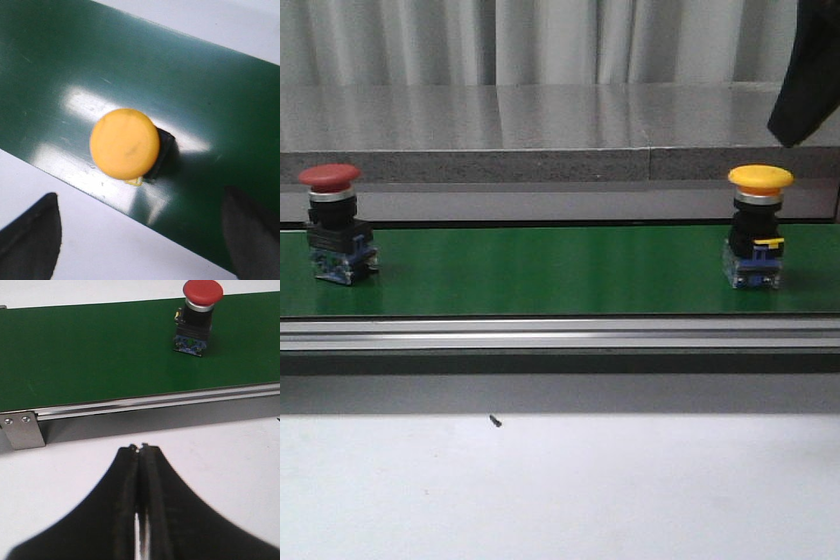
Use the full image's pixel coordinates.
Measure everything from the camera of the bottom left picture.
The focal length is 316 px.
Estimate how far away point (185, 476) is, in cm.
34.8
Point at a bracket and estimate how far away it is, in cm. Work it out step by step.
Pixel: (22, 430)
Edges: (5, 435), (38, 424)
Size in the image = sqrt((38 - 5)^2 + (435 - 424)^2) = 35 px
Actual size: about 3.7 cm
Depth = focal length * actual size / size in the image = 316 * 3.7 / 35 = 33.4 cm
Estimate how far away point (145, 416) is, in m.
0.39
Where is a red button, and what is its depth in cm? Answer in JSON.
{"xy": [198, 315], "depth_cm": 31.5}
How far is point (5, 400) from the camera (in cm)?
30.5
